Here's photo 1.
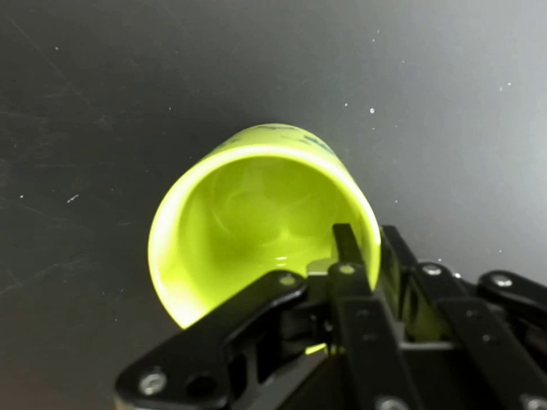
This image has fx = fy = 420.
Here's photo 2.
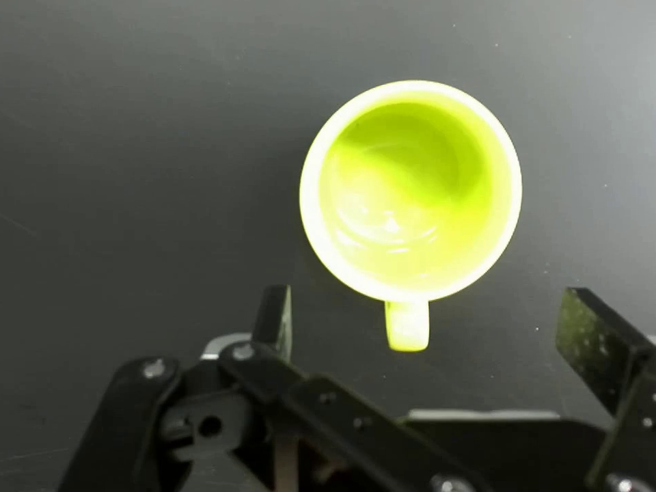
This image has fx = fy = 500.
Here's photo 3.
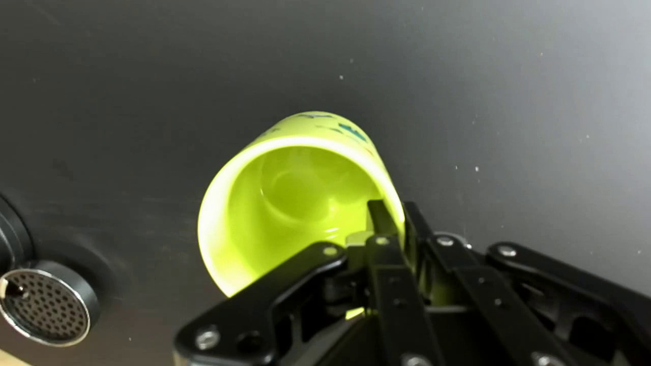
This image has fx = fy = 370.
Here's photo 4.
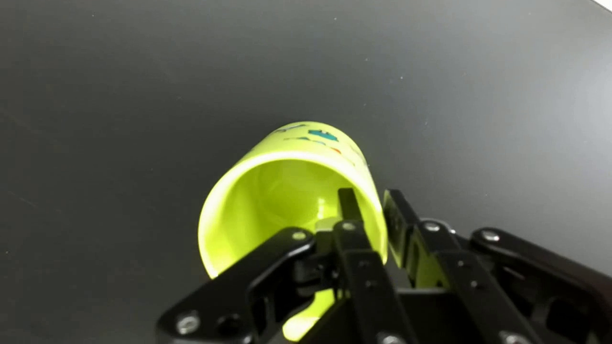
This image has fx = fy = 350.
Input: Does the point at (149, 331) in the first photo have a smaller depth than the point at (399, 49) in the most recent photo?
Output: No
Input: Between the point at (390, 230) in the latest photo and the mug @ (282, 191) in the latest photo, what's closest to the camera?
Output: The point at (390, 230) in the latest photo
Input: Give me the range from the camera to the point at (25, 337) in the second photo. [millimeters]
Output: 323 mm
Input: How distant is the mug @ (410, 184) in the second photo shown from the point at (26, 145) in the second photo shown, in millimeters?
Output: 225 mm
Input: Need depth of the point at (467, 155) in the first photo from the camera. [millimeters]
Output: 233 mm
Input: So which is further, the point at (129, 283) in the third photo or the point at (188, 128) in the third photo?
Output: The point at (129, 283) in the third photo
